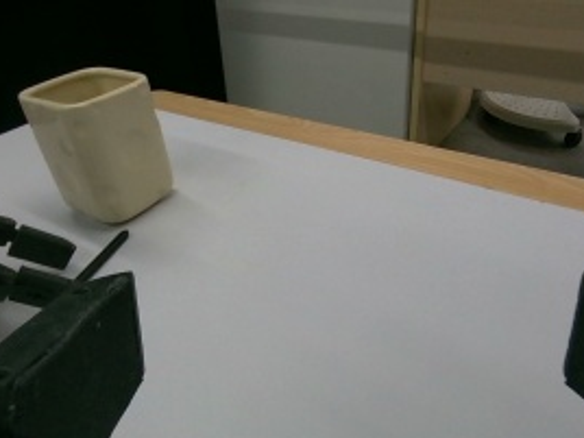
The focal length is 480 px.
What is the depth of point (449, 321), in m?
0.29
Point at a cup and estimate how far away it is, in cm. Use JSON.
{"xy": [96, 140], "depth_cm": 35.4}
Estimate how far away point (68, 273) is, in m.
0.36
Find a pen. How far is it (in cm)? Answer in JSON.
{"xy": [103, 253], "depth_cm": 37.1}
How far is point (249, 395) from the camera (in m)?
0.26
